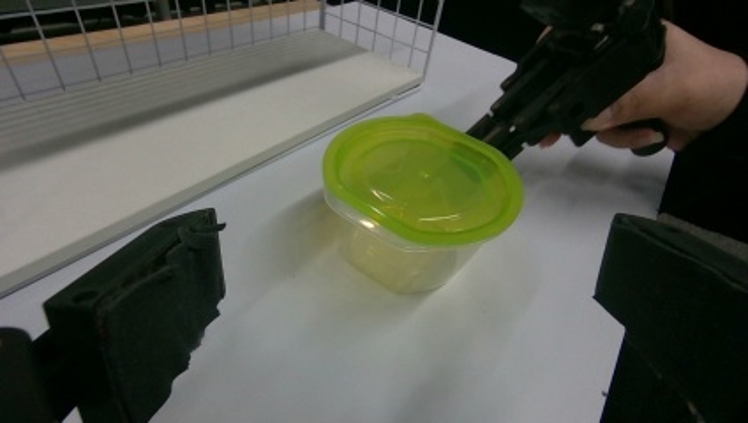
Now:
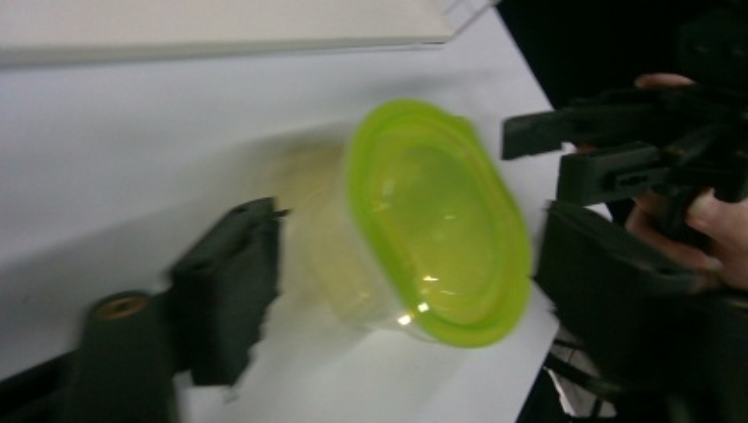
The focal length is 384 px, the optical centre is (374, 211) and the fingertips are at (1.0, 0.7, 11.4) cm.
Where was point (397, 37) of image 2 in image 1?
[373, 99]
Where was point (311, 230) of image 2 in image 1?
[348, 242]
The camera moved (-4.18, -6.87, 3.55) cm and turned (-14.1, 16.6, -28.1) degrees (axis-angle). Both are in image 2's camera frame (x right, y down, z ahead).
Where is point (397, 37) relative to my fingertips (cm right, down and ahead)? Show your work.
In image 1: (373, 99)
Lens distortion: small
With the camera's turn undone = (373, 99) rotated by (14.1, -16.6, 28.1) degrees = (343, -28)
Disparity in y = -28 - 37 = -65 px
Pixels from centre = -28 - 211 = -239 px
Depth = (focal length · move down - pixels from centre · move ahead) / disparity = (384 · (-6.87) - (-239) · 3.55) / (-65) = (-2638.08 - (-848.45)) / (-65) = -1789.63 / (-65) = 27.5 cm
Right of the camera = (x - centre x) · depth / focal length = (397 - 374) · 27.5 / 384 = 1.6 cm
Down from the camera = (y - centre y) · depth / focal length = (37 - 211) · 27.5 / 384 = -12.5 cm
From the fingertips = (right, down, depth) - fingertips = (1.6, -12.5, 27.5) - (1.0, 0.7, 11.4) = (0.6, -13.2, 16.1) cm
Between the fingers? no
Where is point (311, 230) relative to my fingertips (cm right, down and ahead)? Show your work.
In image 1: (348, 242)
Lens distortion: small
With the camera's turn undone = (348, 242) rotated by (14.1, -16.6, 28.1) degrees = (245, 103)
Disparity in y = 103 - 230 = -127 px
Pixels from centre = 103 - 211 = -108 px
Depth = (focal length · move down - pixels from centre · move ahead) / disparity = (384 · (-6.87) - (-108) · 3.55) / (-127) = (-2638.08 - (-383.4)) / (-127) = -2254.68 / (-127) = 17.8 cm
Right of the camera = (x - centre x) · depth / focal length = (311 - 374) · 17.8 / 384 = -2.9 cm
Down from the camera = (y - centre y) · depth / focal length = (230 - 211) · 17.8 / 384 = 0.9 cm
From the fingertips = (right, down, depth) - fingertips = (-2.9, 0.9, 17.8) - (1.0, 0.7, 11.4) = (-3.9, 0.2, 6.4) cm
Between the fingers? no
